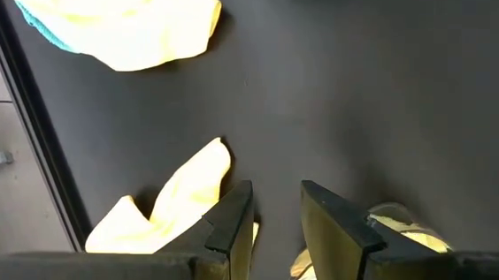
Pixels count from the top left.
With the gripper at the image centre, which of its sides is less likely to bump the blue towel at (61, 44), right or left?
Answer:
Right
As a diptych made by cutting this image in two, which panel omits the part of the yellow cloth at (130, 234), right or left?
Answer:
Right
